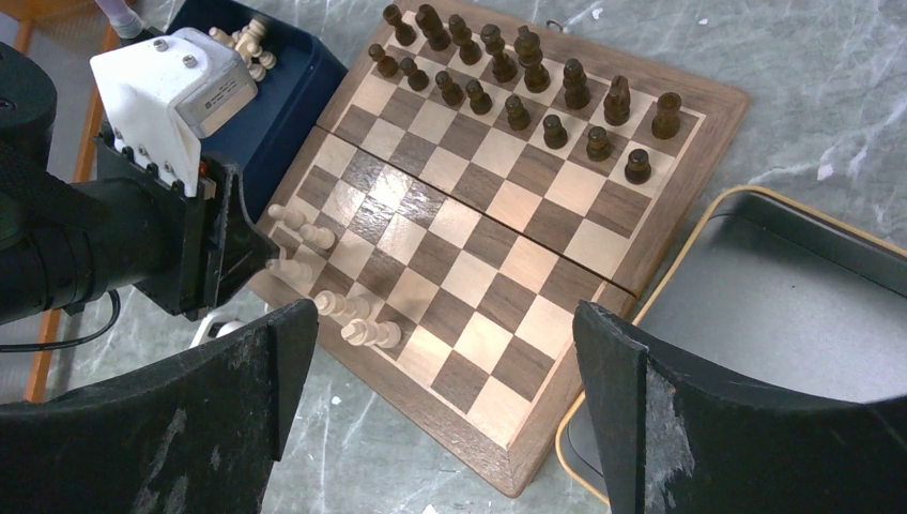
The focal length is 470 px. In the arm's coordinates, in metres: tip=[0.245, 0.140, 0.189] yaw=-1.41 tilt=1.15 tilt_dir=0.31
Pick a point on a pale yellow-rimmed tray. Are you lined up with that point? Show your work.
Pale yellow-rimmed tray: at (770, 289)
Going straight down, the gripper lands at: (534, 344)
Error right in the image ≈ 0.139 m
Error up in the image ≈ 0.030 m
Image right, in the arm's axes = (cos(yaw), sin(yaw)) = (cos(-1.41), sin(-1.41)) = (0.160, -0.987)
Image up, in the arm's axes = (-sin(yaw), cos(yaw)) = (0.987, 0.160)
Move = error right * image right + error up * image up = 0.139 * (0.160, -0.987) + 0.030 * (0.987, 0.160) = (0.052, -0.132) m
Goal = tip + move = (0.245, 0.140) + (0.052, -0.132) = (0.297, 0.008) m
Length of the move = sqrt(0.052^2 + (-0.132)^2) = 0.142 m
Lined up (within 0.02 m)? 0.142 >= 0.02, so no
